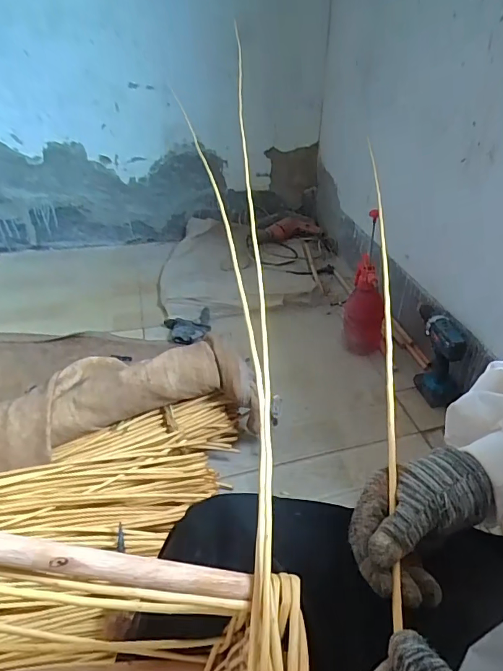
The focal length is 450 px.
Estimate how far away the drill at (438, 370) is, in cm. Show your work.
Endpoints: (440, 310), (433, 407)
Real size ≈ 24.7 cm
Apparent size = sqrt((440 - 433)^2 + (407 - 310)^2) = 97 px
Distance = focal length * real size / apparent size = 450 * 24.7 / 97 = 114.6 cm
